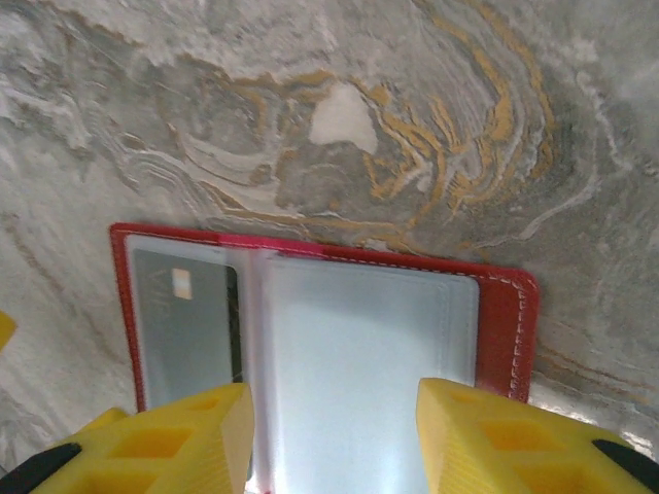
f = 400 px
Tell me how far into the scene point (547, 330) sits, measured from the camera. ~10 centimetres
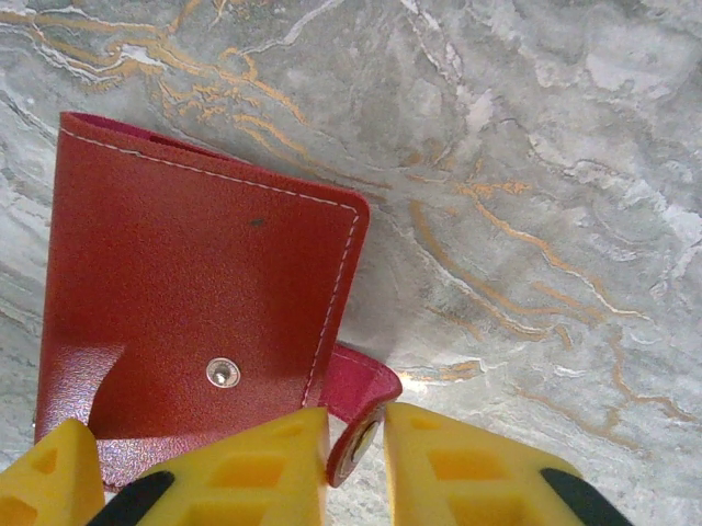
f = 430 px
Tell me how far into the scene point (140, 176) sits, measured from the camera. ~9 centimetres
